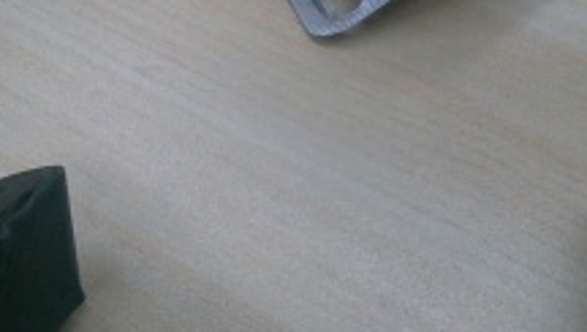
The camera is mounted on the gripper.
sensor-to-surface at (444, 194) distance: 11 cm
the surface at (433, 259) z distance from camera: 10 cm
depth to the surface at (213, 180): 11 cm
the surface at (273, 80) observed depth: 12 cm
estimated 3D distance, the surface at (544, 249) to the surface at (273, 80): 6 cm
the surface at (544, 249) depth value: 10 cm
point-to-point distance the surface at (433, 259)–the surface at (213, 180): 4 cm
deeper object, the surface at (278, 85) vs the surface at (6, 281): The surface at (278, 85)
